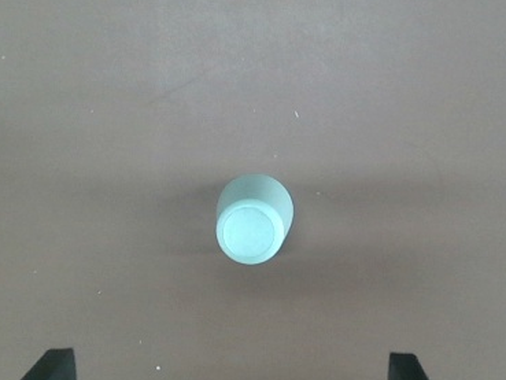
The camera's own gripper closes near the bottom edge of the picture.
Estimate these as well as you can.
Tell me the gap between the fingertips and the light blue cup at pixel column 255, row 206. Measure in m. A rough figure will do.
0.28
